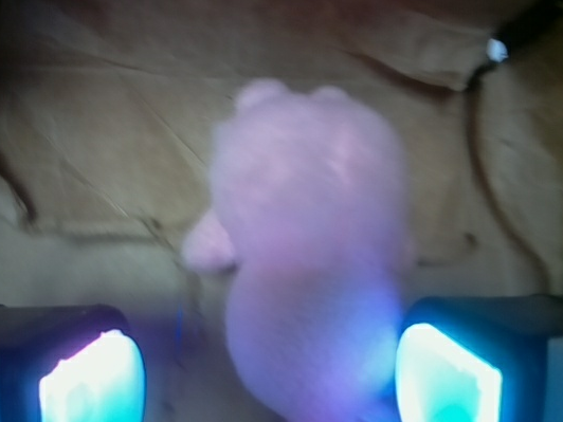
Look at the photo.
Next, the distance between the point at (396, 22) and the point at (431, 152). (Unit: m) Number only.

0.039

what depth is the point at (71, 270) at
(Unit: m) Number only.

0.085

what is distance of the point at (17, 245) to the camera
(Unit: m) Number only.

0.084

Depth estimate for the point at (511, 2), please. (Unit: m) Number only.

0.081

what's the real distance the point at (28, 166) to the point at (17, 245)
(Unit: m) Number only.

0.022

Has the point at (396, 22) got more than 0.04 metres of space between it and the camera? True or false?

True

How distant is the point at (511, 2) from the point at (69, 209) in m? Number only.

0.118

